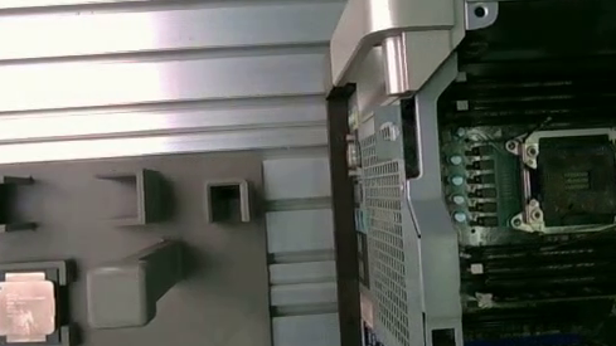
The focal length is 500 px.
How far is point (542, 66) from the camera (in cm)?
36.5
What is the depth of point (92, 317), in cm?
23.1
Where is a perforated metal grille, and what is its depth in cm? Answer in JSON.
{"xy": [382, 176], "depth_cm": 27.2}
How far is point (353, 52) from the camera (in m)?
0.249
